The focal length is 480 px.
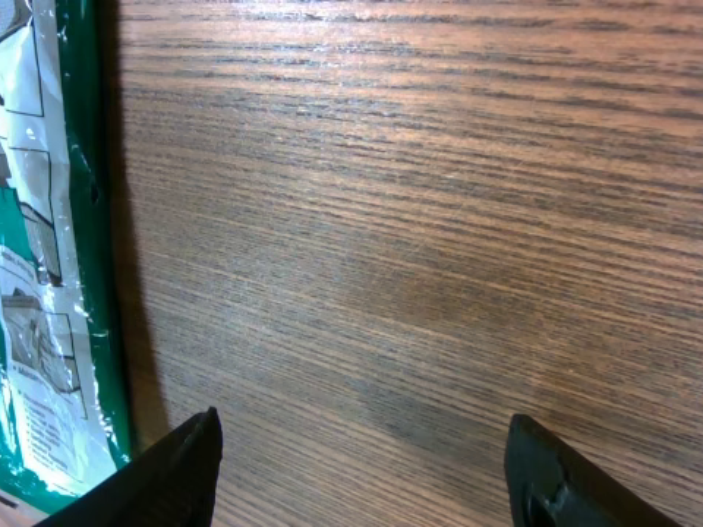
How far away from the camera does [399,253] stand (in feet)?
0.335

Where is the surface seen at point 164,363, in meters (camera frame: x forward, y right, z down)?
(0.155, -0.060, 0.032)

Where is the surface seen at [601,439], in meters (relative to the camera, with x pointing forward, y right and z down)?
(0.095, 0.051, 0.036)

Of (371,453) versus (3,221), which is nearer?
(371,453)

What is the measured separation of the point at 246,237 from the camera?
12.1 centimetres

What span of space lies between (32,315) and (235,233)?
84mm

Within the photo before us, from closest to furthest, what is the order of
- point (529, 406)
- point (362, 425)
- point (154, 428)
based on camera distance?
1. point (529, 406)
2. point (362, 425)
3. point (154, 428)

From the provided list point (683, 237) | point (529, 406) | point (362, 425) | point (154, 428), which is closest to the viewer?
point (683, 237)

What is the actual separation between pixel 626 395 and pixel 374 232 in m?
0.059

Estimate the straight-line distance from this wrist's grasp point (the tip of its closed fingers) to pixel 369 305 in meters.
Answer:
0.029

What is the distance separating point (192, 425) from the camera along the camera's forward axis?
8.5 centimetres

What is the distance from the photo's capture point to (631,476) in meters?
0.094

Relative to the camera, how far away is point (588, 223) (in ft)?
0.271

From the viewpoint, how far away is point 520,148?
8.4cm

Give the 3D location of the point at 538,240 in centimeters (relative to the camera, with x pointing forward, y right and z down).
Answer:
(8.8, 3.5, -0.4)

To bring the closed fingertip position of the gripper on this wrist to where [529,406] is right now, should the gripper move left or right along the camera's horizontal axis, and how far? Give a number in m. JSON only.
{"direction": "right", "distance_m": 0.036}

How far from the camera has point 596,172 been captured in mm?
79

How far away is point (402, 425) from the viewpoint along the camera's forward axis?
0.117 metres

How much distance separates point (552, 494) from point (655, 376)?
0.033 meters

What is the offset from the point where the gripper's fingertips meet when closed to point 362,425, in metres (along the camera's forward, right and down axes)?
(0.029, 0.001, 0.008)

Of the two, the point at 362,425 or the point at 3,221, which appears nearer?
the point at 362,425

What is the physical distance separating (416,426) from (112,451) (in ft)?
0.368

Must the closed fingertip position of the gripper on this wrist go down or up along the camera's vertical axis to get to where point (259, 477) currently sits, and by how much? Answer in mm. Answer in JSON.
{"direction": "down", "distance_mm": 34}

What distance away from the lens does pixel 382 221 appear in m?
0.102

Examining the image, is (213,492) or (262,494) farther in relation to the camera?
(262,494)

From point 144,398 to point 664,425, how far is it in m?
0.154

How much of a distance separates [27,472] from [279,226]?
169 mm
